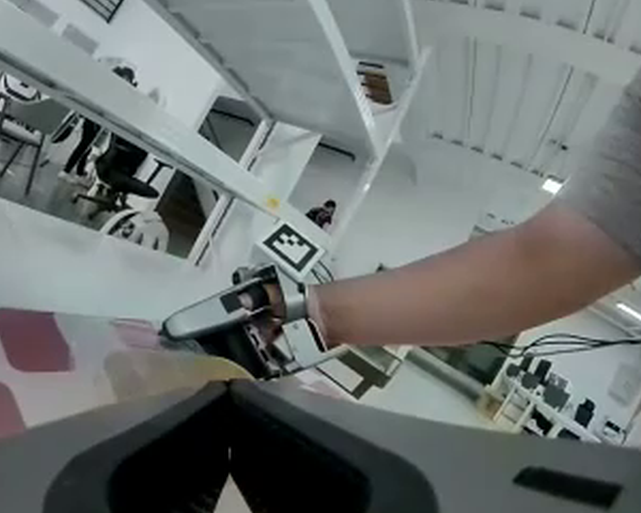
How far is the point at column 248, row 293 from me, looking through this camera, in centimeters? 32.3 cm
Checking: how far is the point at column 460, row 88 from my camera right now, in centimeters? 280.5 cm
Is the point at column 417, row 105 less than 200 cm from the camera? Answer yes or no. no
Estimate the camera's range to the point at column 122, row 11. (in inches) 152.8 in
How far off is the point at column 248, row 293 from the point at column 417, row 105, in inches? 136.4 in
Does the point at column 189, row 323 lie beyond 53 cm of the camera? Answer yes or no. no
